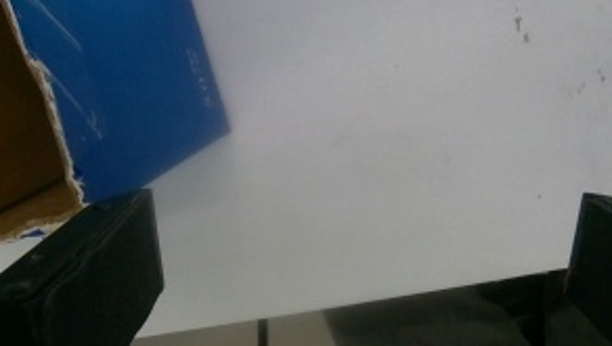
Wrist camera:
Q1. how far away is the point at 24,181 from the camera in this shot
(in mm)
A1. About 234 mm from the camera.

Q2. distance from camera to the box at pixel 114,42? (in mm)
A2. Around 171 mm.

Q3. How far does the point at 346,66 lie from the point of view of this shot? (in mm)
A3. 276 mm from the camera.

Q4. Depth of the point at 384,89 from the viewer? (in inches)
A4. It's roughly 11.0 in from the lens.

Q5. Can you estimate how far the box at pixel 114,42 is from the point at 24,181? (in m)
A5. Around 0.110 m.

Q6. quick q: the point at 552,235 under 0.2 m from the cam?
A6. no

